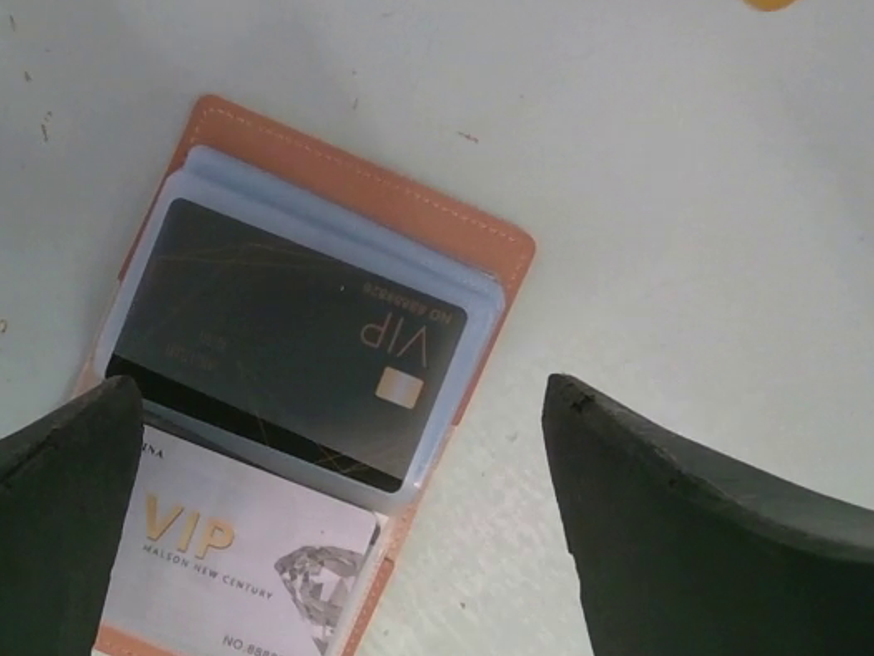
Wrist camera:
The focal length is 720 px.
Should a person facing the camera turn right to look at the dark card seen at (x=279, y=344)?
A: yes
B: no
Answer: A
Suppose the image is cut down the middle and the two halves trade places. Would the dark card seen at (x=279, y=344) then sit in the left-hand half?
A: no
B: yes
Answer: A
